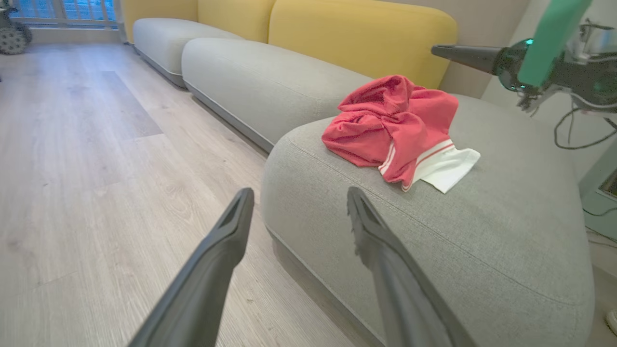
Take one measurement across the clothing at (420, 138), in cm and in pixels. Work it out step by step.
Actual size ≈ 25.4 cm
Edges: (345, 98), (472, 167)
Size in the image = √((472 − 345)² + (167 − 98)²) = 145 px
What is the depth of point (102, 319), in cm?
44.0
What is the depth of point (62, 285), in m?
0.48
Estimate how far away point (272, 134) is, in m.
0.89
